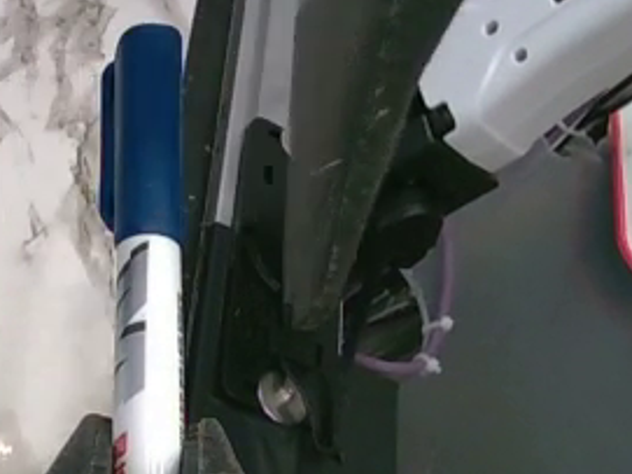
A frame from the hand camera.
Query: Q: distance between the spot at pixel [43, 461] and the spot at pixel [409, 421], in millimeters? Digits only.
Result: 223
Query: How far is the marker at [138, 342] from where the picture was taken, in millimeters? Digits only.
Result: 126
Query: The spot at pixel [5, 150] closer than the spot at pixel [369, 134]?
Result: No.
